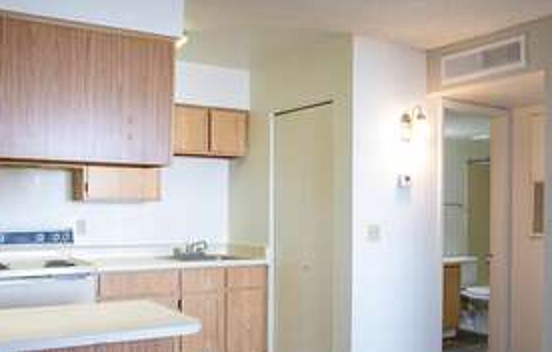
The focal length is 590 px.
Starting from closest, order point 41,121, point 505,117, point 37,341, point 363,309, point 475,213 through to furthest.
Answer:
1. point 37,341
2. point 41,121
3. point 363,309
4. point 505,117
5. point 475,213

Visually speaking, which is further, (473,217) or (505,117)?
(473,217)

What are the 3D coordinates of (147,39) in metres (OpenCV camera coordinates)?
(-0.66, -0.69, 3.04)

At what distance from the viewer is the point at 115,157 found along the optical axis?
2938 mm

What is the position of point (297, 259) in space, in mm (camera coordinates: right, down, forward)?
(153, 645, 4537)

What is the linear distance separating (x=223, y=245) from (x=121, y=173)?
1.24 m

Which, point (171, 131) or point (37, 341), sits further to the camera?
point (171, 131)

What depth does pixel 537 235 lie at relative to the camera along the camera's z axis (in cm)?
478

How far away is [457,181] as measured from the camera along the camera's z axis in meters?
7.57

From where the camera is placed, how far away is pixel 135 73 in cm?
299

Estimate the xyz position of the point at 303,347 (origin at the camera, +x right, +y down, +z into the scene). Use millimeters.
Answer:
(198, 1302, 4434)

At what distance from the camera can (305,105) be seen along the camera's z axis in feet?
14.8

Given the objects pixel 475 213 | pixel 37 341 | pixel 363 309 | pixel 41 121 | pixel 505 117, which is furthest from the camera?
pixel 475 213

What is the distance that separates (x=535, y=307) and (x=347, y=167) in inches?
80.6

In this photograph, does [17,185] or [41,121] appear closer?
[41,121]

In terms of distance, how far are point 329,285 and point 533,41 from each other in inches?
80.1

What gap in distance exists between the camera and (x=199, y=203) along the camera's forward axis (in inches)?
205

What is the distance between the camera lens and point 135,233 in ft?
15.9

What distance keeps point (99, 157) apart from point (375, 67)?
211 cm

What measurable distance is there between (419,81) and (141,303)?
8.46 ft

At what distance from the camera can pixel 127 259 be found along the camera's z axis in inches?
184

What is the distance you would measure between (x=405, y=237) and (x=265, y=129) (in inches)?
57.2

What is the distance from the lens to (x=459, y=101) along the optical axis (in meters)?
4.63
